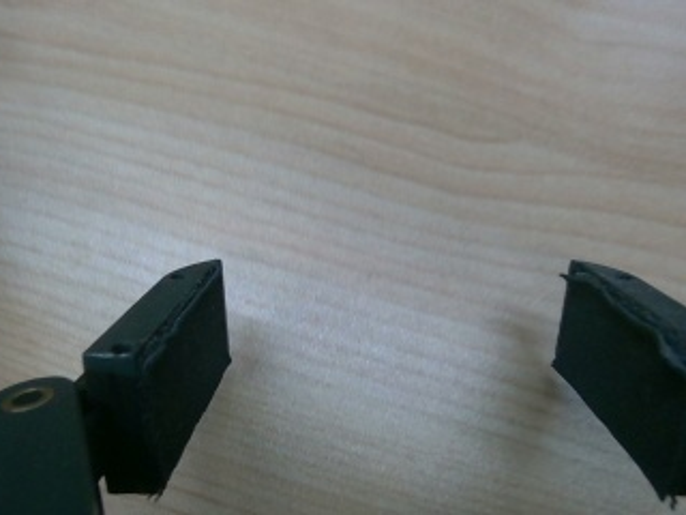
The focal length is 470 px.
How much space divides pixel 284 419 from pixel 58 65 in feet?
0.421

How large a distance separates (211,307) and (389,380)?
0.149 ft

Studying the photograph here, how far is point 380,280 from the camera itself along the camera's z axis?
0.386 ft

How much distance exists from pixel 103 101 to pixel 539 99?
13.1 centimetres

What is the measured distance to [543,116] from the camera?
138 mm

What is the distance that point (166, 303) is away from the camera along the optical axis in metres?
0.076

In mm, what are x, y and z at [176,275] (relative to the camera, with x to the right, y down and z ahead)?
(-31, 3, 87)

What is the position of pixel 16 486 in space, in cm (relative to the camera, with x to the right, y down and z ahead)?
(-3.4, 2.4, 4.9)

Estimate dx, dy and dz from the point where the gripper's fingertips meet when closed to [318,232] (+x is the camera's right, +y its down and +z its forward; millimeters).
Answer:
(-18, -15, 11)

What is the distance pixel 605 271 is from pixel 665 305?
0.014 metres

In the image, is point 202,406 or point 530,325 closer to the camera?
point 202,406

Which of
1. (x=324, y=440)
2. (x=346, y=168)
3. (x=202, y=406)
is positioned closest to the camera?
(x=202, y=406)

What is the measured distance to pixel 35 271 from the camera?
0.119m

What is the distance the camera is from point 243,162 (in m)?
0.131

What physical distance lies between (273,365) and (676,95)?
144 mm

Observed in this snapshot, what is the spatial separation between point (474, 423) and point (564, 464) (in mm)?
21

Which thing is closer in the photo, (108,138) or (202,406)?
(202,406)

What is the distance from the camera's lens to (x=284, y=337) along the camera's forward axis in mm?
112

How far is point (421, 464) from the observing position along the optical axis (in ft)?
0.331

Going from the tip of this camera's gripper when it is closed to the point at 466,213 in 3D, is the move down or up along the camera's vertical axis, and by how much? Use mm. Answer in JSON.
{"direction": "up", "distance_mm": 20}

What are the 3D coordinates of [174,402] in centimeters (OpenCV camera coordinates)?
(-2.6, 2.2, 7.2)

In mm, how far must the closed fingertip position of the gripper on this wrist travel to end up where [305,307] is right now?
21

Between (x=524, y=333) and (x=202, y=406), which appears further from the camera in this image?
(x=524, y=333)

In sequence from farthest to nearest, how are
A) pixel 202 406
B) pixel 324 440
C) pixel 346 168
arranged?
1. pixel 346 168
2. pixel 324 440
3. pixel 202 406

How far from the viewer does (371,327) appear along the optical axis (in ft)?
0.370

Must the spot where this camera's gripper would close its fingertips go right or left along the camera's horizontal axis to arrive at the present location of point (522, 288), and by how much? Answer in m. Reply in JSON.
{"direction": "right", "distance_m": 0.034}

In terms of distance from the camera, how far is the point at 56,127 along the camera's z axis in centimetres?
13.6
